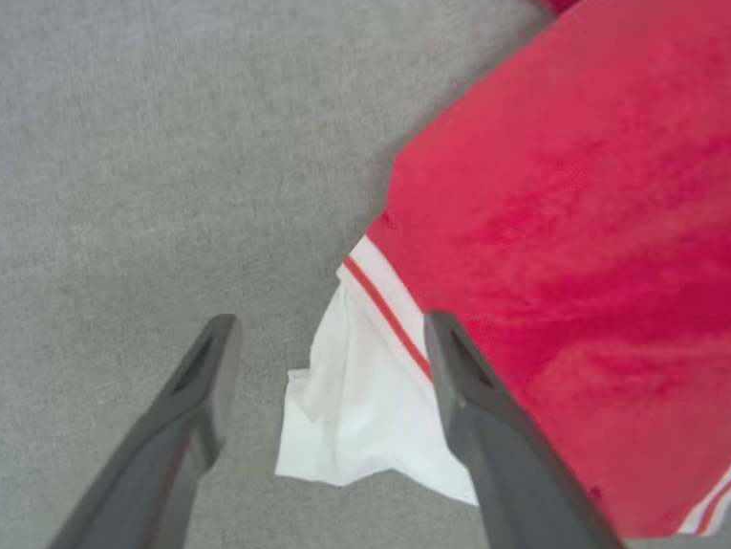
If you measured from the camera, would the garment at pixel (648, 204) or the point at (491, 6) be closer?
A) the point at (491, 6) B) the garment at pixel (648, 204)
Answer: B
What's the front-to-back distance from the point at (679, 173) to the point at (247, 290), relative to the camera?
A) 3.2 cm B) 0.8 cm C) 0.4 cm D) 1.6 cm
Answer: A
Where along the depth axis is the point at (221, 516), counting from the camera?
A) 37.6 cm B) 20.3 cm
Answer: B
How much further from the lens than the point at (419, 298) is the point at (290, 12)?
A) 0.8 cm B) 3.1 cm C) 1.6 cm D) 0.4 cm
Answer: B
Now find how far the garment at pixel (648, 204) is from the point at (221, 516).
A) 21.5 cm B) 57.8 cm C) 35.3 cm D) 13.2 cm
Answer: A
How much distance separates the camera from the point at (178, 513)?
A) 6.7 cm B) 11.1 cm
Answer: A
